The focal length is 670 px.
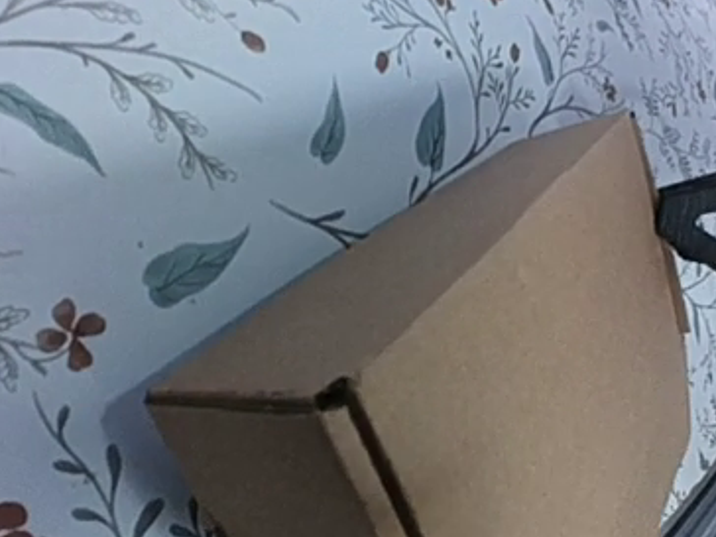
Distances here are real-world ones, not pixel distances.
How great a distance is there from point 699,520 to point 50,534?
402 mm

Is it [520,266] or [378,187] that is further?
[378,187]

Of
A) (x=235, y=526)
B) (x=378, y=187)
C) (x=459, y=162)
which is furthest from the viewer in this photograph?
(x=459, y=162)

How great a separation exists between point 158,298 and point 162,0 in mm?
74

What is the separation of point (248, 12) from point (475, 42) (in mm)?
105

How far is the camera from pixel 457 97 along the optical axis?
23.1cm

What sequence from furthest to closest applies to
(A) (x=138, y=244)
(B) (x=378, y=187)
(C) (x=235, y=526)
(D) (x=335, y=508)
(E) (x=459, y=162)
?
(E) (x=459, y=162) > (B) (x=378, y=187) > (A) (x=138, y=244) > (C) (x=235, y=526) > (D) (x=335, y=508)

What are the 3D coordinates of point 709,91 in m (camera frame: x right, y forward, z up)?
(0.273, 0.462, 0.138)

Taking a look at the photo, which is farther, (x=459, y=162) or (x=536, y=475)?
(x=459, y=162)

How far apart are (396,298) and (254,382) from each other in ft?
0.096

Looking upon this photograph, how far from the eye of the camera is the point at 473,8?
0.804 feet

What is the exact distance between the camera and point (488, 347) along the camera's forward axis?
11.5 centimetres

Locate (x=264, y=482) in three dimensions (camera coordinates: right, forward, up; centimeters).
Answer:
(-1.5, 10.4, -3.5)

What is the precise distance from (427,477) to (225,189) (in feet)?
0.310

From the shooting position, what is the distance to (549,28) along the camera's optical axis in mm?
286

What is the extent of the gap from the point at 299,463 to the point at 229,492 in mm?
29

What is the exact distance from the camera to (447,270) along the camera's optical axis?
118 millimetres

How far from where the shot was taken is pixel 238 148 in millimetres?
167

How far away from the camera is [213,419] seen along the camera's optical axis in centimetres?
10.5

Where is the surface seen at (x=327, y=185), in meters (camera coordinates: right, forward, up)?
(-0.009, 0.186, 0.023)

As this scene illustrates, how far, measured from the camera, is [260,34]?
6.89 inches

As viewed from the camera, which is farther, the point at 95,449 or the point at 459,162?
the point at 459,162

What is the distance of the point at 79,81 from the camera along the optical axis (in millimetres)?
138
